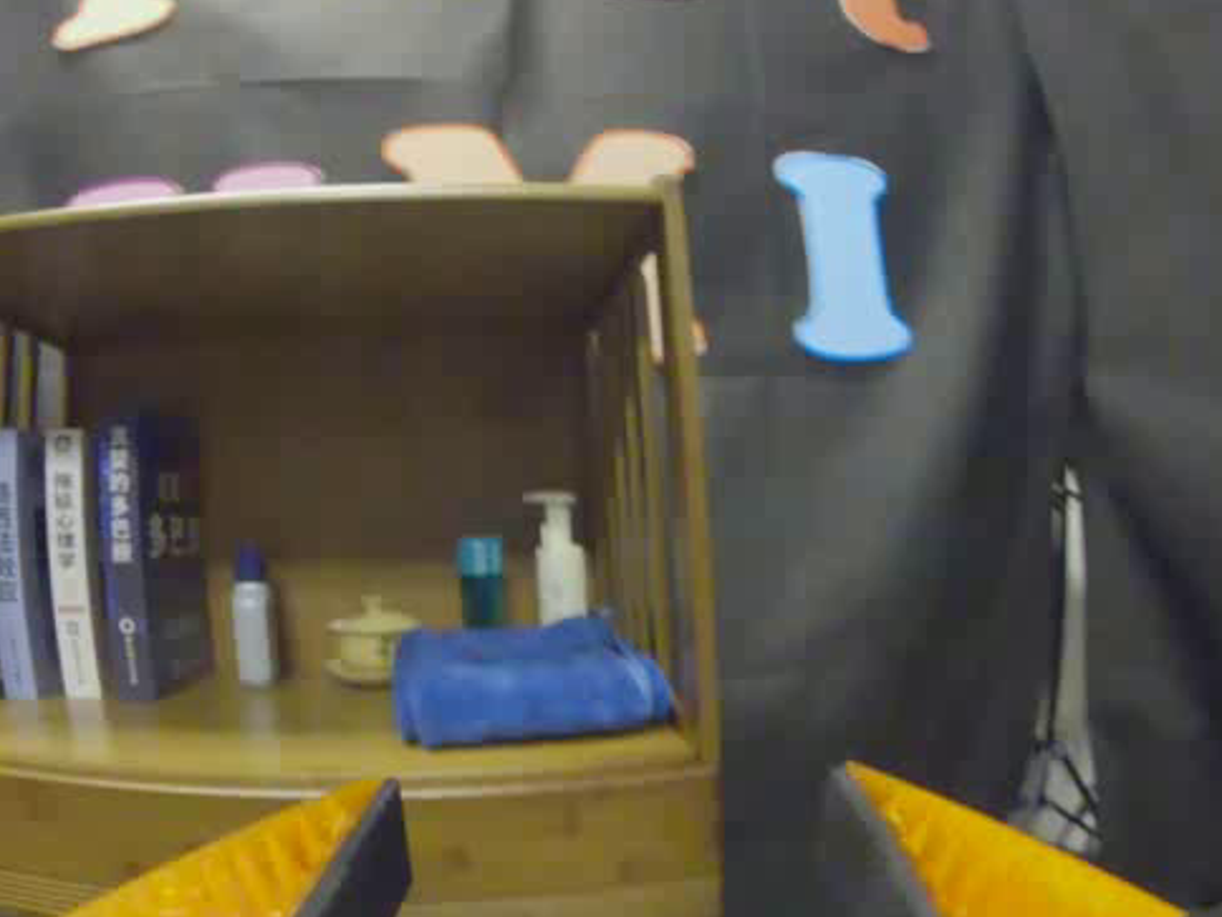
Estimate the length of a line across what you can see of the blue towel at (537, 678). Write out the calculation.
Physical size ≈ 17.1 cm
Edges: (394, 692), (658, 668)
Size in the image = √((658 − 394)² + (692 − 668)²) = 265 px
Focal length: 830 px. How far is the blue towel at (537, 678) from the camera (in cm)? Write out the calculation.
Distance = focal length × physical size / size in the image = 830 × 17.1 / 265 = 53.6 cm
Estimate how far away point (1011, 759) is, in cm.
113.7
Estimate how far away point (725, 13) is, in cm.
99.8
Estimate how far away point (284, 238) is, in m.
0.515
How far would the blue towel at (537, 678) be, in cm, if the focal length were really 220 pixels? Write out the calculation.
Distance = focal length × physical size / size in the image = 220 × 17.1 / 265 = 14.2 cm
